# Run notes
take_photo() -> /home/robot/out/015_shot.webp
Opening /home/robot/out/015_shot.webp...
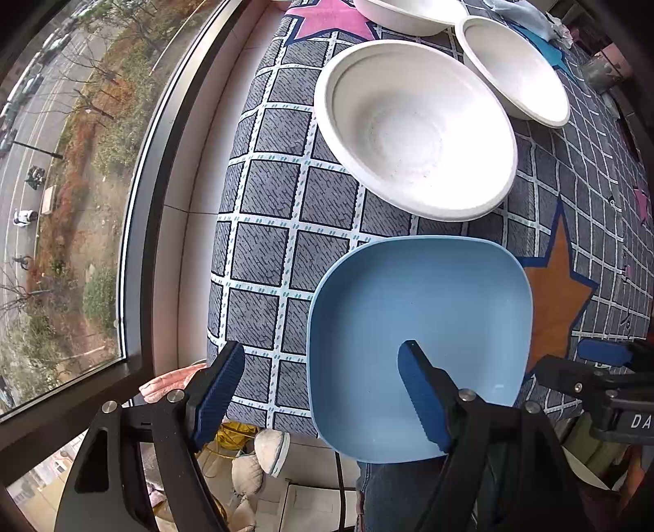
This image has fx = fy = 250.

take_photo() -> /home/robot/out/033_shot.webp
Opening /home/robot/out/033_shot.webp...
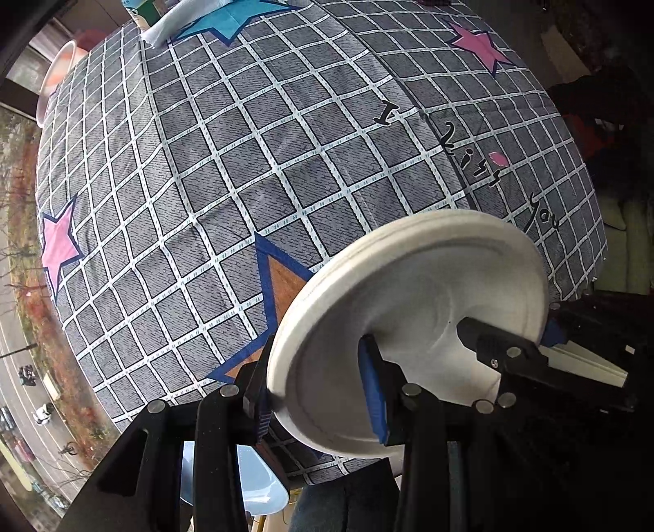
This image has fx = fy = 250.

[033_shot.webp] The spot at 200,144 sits 22 centimeters from the camera.
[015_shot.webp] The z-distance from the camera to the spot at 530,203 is 15 centimeters.
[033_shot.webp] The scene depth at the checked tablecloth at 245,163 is 23 centimeters.
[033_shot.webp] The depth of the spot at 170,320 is 23 centimeters.
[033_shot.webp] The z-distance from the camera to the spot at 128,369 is 23 centimeters.
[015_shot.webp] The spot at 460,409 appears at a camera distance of 7 centimeters.
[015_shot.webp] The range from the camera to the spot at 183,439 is 5 centimeters.
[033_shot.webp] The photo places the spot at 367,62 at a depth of 22 centimeters.
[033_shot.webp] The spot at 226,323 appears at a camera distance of 24 centimeters.
